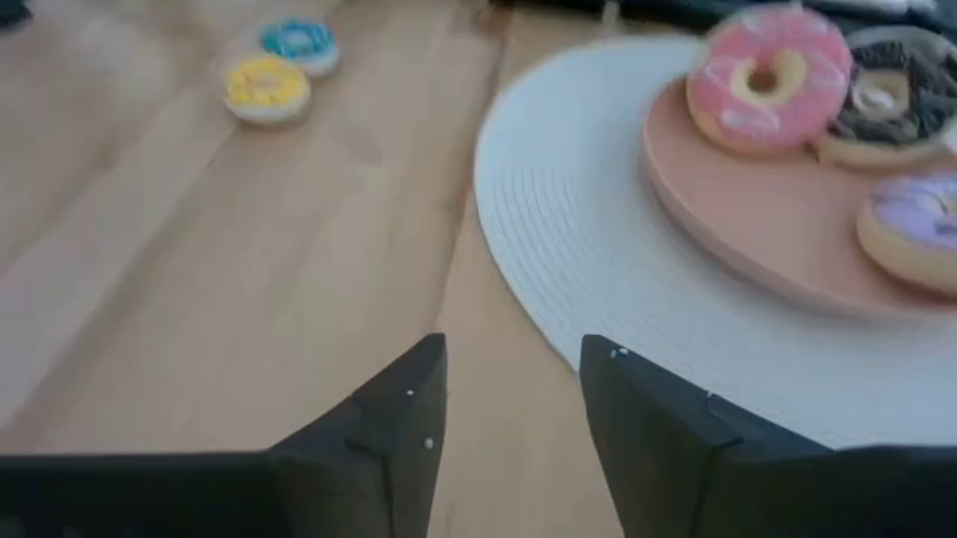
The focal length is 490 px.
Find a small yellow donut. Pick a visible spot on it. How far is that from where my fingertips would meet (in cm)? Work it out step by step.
Where the fingertips would meet: at (522, 357), depth ≈ 10.9 cm
Small yellow donut: at (266, 84), depth ≈ 27.4 cm
Forward = object depth - fingertip depth = 27.4 - 10.9 = 16.5 cm
Right of the fingertips ≈ -12.8 cm
Down from the fingertips ≈ -12.6 cm
Total distance = sqrt(forward^2 + right^2 + down^2) = sqrt(16.5^2 + (-12.8)^2 + (-12.6)^2) = 24.4 cm
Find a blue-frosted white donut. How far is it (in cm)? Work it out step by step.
Location: (301, 42)
Edge pixels: (272, 25), (336, 61)
Size in pixels = sqrt((336 - 272)^2 + (61 - 25)^2) = 73 px
Real size ≈ 4.7 cm
Depth = focal length * real size / size in pixels = 490 * 4.7 / 73 = 31.5 cm
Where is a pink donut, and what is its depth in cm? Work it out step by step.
Location: (779, 45)
Edge pixels: (709, 49), (837, 113)
Size in pixels = sqrt((837 - 709)^2 + (113 - 49)^2) = 143 px
Real size ≈ 7.9 cm
Depth = focal length * real size / size in pixels = 490 * 7.9 / 143 = 27.1 cm
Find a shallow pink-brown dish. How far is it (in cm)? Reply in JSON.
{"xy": [766, 208], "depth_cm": 26.0}
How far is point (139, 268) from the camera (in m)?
0.21
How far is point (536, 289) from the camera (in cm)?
22.3
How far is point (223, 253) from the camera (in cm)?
22.2
